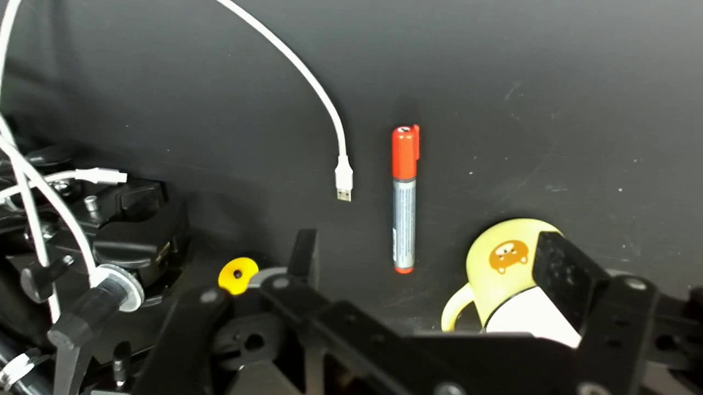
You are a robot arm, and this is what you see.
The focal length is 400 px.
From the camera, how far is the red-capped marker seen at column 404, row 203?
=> Around 317 mm
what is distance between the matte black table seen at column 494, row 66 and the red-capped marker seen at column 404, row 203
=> Around 118 mm
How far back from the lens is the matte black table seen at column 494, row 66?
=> Around 277 mm
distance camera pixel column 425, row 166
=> Around 317 mm
